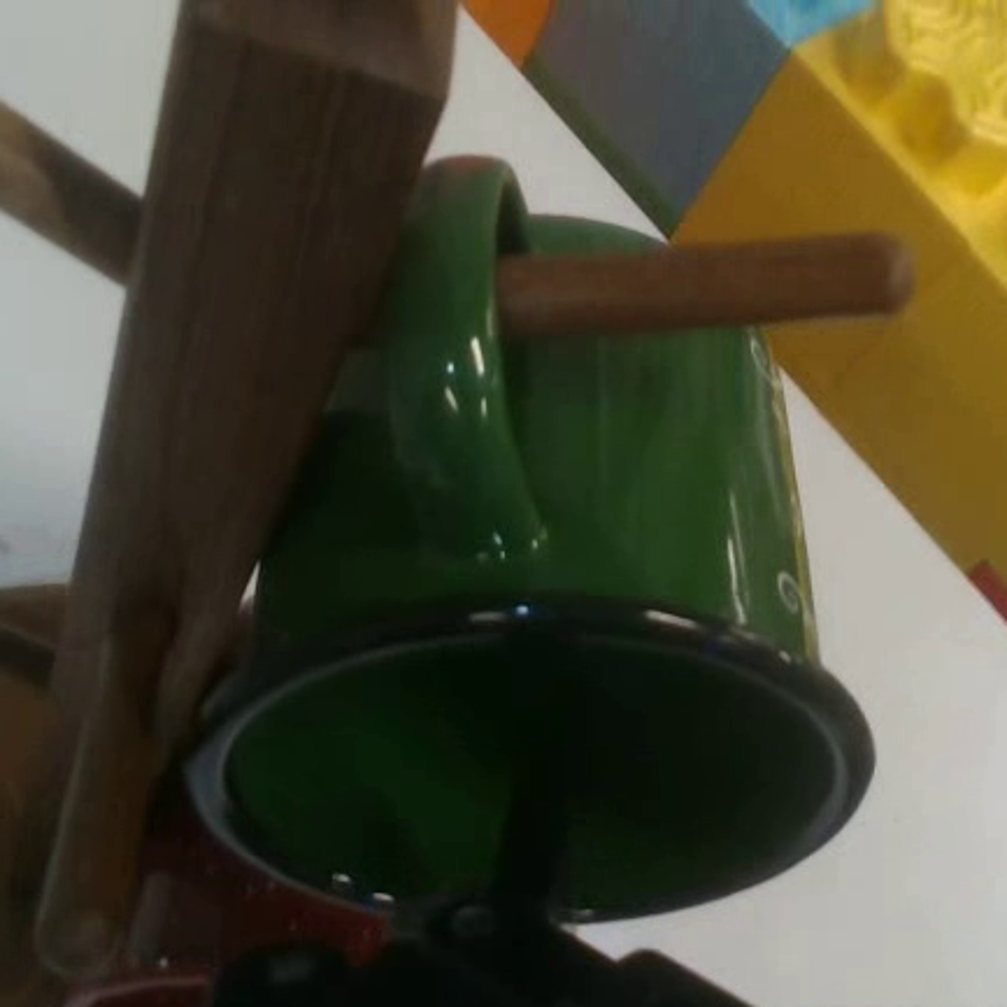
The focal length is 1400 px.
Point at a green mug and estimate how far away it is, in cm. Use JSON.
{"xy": [533, 582], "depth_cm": 16.6}
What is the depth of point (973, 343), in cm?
86.2
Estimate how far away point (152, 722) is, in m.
0.204
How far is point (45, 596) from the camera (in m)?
0.405
